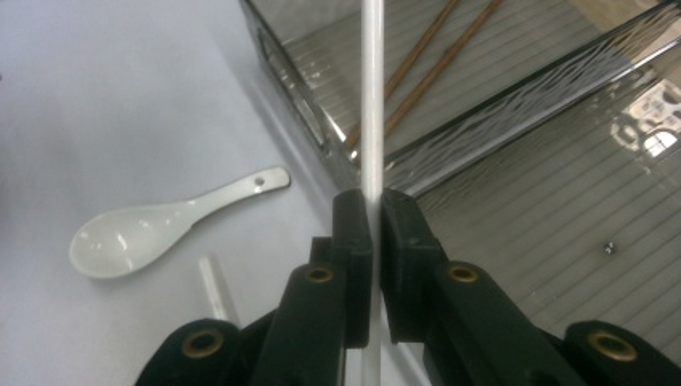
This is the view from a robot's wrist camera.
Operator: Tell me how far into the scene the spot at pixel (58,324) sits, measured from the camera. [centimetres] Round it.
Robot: Roughly 21cm.
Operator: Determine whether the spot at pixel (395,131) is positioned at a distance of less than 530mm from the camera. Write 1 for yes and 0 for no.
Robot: 1
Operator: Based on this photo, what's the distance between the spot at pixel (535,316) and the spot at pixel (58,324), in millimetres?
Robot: ~285mm
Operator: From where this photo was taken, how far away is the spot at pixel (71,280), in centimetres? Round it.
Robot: Maybe 22cm.
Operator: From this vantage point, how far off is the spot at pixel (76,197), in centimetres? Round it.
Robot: I'd estimate 24cm.
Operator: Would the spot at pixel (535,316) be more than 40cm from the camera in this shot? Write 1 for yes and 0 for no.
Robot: 0
